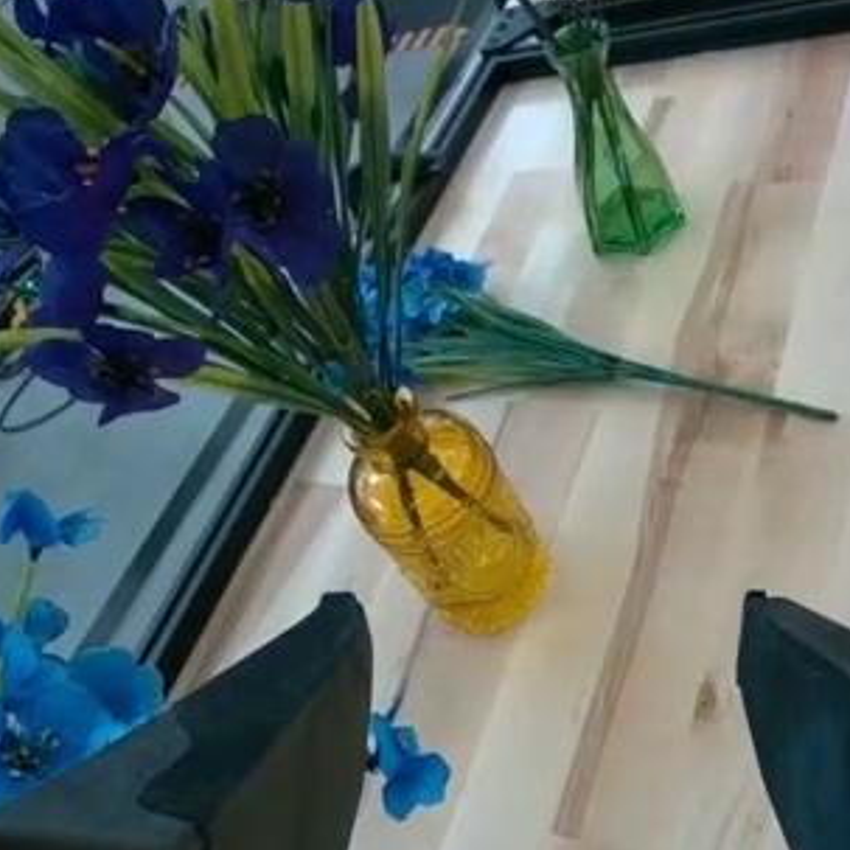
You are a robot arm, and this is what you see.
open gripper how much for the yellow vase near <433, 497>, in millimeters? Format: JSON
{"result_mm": 58}
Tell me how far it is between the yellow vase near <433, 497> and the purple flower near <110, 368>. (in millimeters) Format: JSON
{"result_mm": 199}
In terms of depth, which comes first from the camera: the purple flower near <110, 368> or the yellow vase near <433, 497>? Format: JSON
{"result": "purple flower"}
